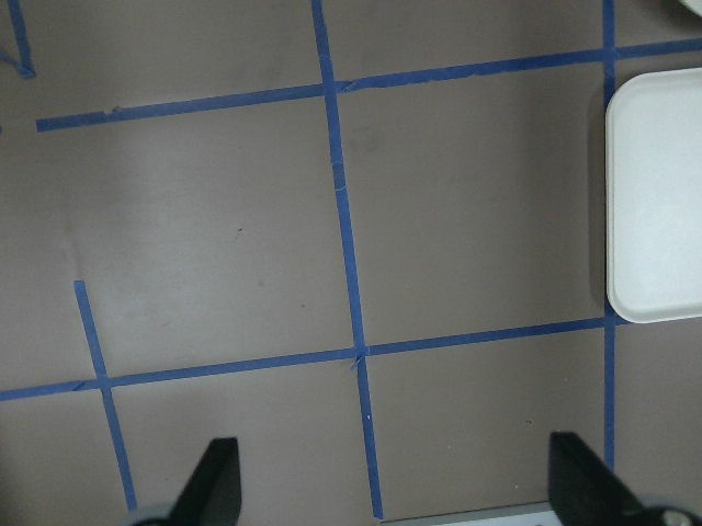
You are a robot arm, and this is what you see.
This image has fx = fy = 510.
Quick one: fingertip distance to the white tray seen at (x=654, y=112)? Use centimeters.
Roughly 41.9cm.
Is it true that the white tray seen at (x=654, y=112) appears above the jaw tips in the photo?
Yes.
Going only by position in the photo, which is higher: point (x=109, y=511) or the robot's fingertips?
The robot's fingertips.
